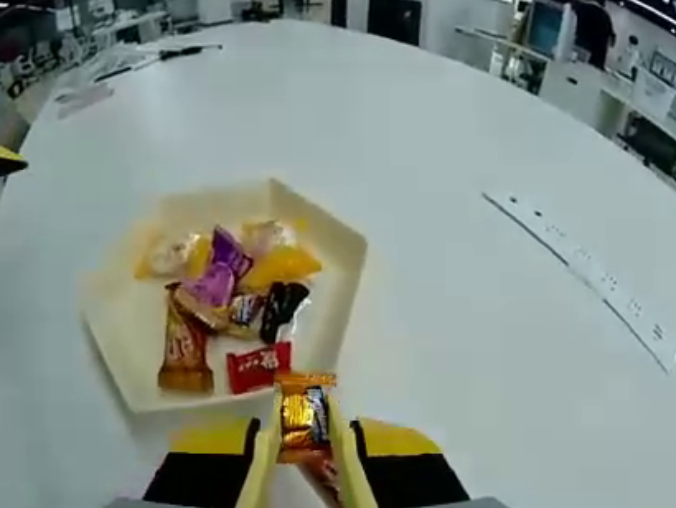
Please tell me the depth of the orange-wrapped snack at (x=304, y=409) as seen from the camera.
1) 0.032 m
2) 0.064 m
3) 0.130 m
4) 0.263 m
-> 3)
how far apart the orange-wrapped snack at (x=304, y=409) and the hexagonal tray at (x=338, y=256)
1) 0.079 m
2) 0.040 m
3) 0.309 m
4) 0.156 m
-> 4)
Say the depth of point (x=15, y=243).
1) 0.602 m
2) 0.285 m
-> 2)
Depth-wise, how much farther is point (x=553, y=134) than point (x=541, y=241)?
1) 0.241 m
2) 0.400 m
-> 1)
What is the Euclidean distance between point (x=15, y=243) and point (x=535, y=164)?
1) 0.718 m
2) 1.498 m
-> 1)
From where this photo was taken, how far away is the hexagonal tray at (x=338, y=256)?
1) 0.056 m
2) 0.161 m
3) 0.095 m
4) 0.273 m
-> 4)
